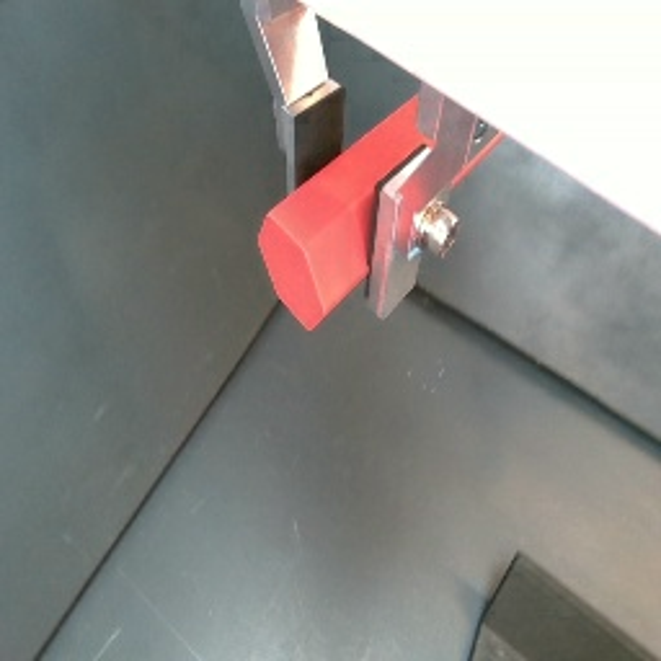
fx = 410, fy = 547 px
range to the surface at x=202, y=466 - 27.9 cm
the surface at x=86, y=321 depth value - 23.9 cm
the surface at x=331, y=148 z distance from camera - 14.3 cm
